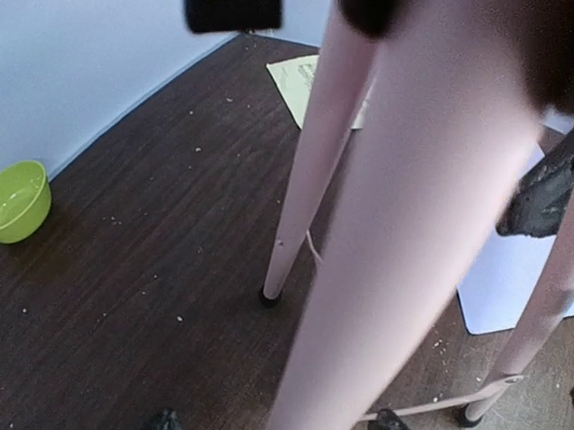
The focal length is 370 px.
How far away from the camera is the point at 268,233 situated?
14.56 inches

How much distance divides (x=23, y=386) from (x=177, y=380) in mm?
160

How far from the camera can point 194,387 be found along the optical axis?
10.78 inches

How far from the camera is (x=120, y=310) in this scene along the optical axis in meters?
0.317

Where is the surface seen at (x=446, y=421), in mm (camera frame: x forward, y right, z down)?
(248, 129, 163)

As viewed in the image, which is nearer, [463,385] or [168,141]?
[463,385]

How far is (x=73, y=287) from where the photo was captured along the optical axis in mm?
333

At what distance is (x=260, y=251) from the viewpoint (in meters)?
0.357

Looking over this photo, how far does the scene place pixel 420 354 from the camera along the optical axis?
286 millimetres

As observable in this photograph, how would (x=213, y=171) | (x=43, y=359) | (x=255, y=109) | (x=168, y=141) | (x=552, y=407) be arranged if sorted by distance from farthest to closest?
(x=255, y=109) → (x=168, y=141) → (x=213, y=171) → (x=43, y=359) → (x=552, y=407)

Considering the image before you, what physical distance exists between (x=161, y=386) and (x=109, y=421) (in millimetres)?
57

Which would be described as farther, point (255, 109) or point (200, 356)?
point (255, 109)

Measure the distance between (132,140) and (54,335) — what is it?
0.282 meters

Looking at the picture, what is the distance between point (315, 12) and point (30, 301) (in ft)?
2.188

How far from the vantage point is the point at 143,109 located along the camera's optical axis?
0.522 m

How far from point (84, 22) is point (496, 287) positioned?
0.597m

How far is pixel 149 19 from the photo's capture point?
1.684 feet

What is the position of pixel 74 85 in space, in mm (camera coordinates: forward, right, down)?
(447, -297, -186)

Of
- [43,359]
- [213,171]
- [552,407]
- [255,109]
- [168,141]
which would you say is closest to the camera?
[552,407]

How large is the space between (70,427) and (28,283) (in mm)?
172

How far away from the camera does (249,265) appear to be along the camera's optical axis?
0.347m

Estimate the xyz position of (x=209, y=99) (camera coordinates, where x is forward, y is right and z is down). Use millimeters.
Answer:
(527, -113, -172)

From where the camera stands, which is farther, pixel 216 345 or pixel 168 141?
pixel 168 141
